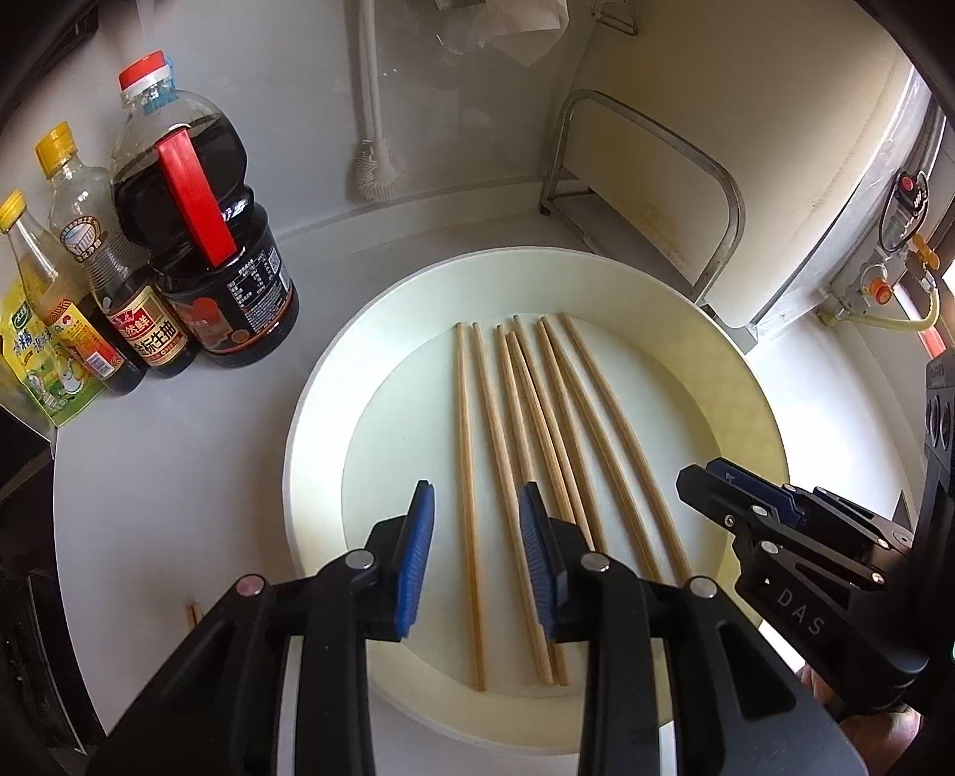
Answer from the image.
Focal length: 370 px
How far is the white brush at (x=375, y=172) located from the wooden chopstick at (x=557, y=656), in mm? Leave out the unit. 381
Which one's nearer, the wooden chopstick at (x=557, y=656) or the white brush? wooden chopstick
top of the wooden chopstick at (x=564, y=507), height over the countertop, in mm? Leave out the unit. 32
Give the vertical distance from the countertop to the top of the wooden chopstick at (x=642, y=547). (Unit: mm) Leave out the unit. 32
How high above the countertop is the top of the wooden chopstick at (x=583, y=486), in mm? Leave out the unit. 32
